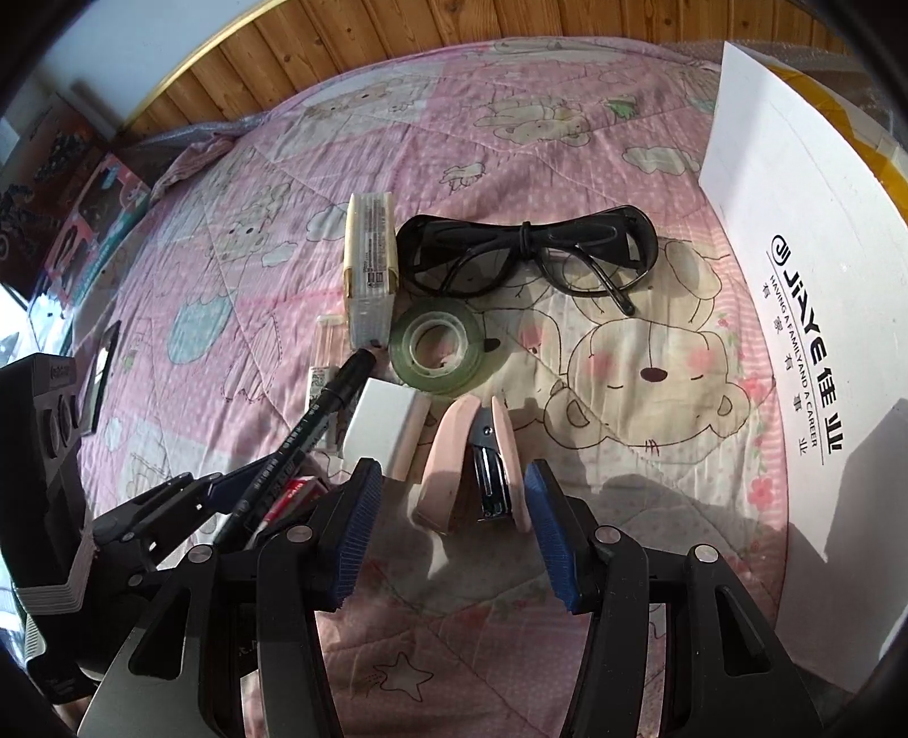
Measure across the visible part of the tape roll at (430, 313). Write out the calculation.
True size ≈ 4.8 cm
Edges: (390, 339), (482, 352)
Size in pixels = √((482 − 390)² + (352 − 339)²) = 93 px
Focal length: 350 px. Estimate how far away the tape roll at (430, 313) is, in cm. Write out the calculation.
Distance from the camera = focal length × true size / size in pixels = 350 × 4.8 / 93 = 18.1 cm
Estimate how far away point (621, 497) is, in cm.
13.2
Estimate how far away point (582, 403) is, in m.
0.15
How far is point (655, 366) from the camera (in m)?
0.15
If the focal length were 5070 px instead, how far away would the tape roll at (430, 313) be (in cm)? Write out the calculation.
Distance from the camera = focal length × true size / size in pixels = 5070 × 4.8 / 93 = 261.7 cm
